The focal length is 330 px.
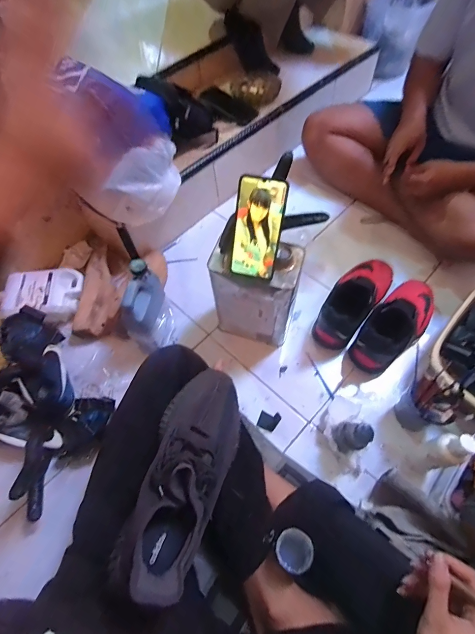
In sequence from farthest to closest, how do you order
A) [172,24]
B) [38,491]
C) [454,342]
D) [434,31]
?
[172,24], [434,31], [454,342], [38,491]

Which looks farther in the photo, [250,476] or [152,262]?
[152,262]

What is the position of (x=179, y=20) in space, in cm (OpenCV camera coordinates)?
(-21.5, -110.0, 124.0)

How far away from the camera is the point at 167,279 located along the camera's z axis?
33.94 inches

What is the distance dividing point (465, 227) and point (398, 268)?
18.3cm

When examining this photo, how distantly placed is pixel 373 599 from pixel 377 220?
2.814ft

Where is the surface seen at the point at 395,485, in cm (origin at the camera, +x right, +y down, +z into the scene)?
(27.3, 29.2, 57.8)

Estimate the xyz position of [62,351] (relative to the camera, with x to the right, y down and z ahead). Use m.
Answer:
(-0.395, 0.077, 0.751)

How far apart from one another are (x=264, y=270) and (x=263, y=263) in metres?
0.01

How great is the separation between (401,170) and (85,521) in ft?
3.06

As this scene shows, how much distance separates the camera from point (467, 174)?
712 millimetres

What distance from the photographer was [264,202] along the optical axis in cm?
52.5

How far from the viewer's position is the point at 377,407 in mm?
691

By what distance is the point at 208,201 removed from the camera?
3.148 feet

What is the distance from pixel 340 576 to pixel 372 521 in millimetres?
128

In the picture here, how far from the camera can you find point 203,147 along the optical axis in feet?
2.90

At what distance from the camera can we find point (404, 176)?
77.5 cm

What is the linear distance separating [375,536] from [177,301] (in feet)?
2.02

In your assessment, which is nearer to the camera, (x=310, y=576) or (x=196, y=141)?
(x=310, y=576)

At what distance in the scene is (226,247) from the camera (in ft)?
1.95

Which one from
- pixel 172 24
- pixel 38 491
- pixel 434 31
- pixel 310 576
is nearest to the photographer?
pixel 310 576

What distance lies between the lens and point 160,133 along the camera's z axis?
776mm
